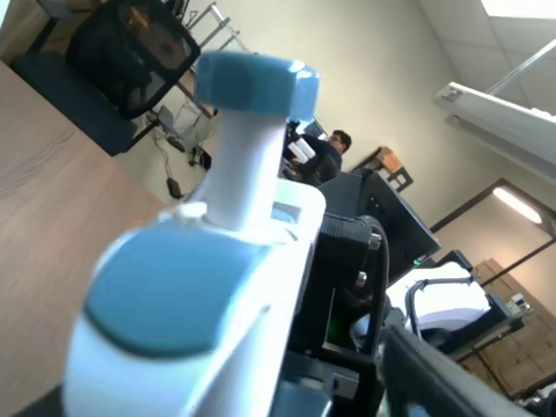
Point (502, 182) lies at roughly 16.1 ft from the camera.
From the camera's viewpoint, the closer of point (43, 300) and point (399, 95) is point (43, 300).
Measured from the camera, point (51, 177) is 2.0 ft away.
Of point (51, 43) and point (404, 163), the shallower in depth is point (51, 43).
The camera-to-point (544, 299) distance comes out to 13.0 ft.
